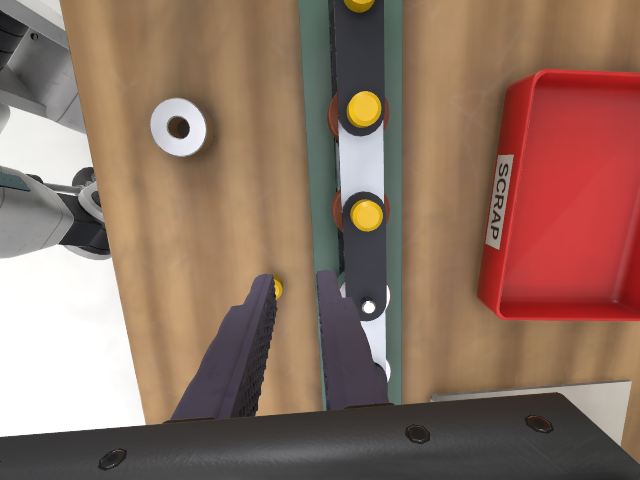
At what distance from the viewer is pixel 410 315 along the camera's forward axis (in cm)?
29.4

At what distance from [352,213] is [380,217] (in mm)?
18

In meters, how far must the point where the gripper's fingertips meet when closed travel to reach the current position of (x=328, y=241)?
0.065

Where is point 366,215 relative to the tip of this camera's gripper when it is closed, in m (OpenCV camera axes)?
(0.043, -0.046, 0.002)

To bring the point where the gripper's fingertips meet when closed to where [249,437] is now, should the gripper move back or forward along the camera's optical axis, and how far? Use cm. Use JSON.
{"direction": "back", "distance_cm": 13.9}

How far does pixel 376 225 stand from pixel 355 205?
1.8cm

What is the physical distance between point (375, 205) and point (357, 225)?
1.7cm

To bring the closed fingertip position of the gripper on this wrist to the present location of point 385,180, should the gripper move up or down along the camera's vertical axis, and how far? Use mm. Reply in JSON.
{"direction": "up", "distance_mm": 76}

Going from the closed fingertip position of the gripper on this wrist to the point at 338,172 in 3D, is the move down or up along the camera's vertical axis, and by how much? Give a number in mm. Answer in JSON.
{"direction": "up", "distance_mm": 80}

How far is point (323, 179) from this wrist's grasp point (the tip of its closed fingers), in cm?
8.9

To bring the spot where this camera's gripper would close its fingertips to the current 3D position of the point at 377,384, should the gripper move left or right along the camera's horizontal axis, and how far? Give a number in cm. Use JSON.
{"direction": "right", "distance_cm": 3.1}

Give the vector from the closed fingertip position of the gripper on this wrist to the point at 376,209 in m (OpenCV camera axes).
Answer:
(0.049, -0.050, 0.001)

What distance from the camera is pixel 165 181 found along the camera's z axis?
26.0cm

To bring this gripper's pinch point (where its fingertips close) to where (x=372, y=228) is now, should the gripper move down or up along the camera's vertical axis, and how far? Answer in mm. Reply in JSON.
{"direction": "up", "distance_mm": 38}

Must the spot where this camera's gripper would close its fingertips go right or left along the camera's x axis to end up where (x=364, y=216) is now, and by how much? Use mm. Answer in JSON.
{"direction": "right", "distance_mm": 42}

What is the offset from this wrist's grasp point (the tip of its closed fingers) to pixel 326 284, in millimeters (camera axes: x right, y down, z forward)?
(18, -7, -28)

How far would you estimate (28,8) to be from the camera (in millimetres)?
365

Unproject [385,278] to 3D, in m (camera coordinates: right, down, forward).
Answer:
(0.045, 0.027, 0.232)

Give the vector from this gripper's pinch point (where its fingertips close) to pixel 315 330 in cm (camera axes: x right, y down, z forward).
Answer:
(1.0, 4.8, 8.9)

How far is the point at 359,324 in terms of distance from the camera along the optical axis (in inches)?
5.23
